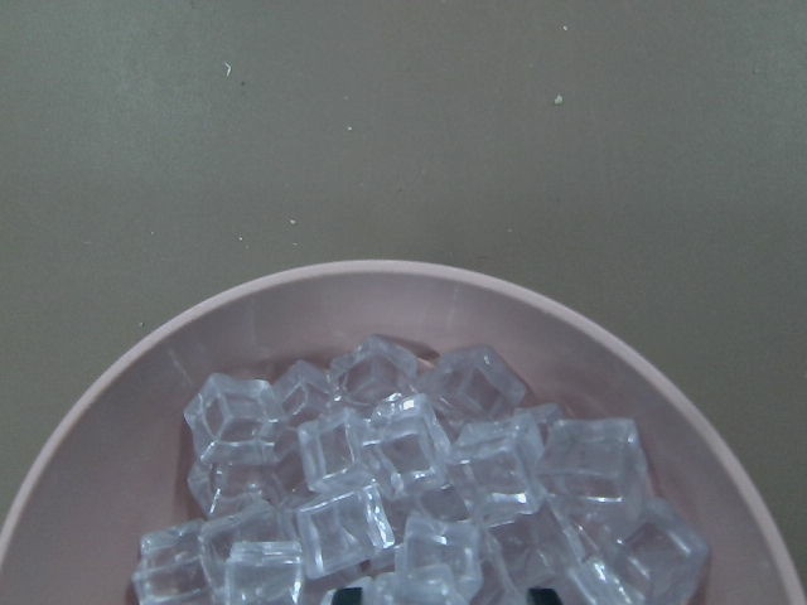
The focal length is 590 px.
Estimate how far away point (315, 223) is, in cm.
26.0
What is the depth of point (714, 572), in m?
0.15
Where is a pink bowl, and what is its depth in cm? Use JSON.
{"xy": [105, 482], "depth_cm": 17.5}
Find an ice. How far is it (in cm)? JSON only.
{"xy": [343, 526], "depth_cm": 17.6}
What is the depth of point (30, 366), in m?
0.27
